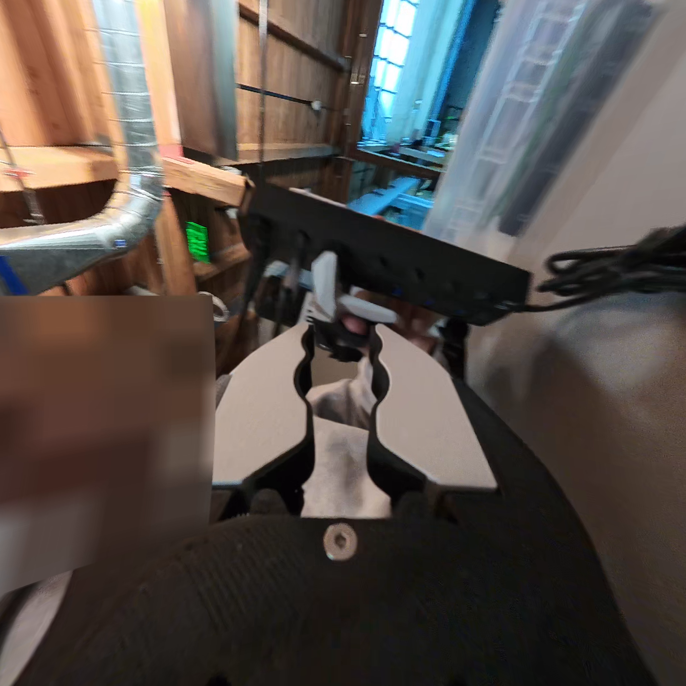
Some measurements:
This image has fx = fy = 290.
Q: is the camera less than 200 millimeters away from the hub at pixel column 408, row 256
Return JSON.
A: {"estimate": true}
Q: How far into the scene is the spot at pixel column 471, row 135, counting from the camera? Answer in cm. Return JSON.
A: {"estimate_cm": 27.2}
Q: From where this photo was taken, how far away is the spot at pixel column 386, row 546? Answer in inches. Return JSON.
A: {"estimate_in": 2.0}
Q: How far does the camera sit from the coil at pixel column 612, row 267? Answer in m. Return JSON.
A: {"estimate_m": 0.118}
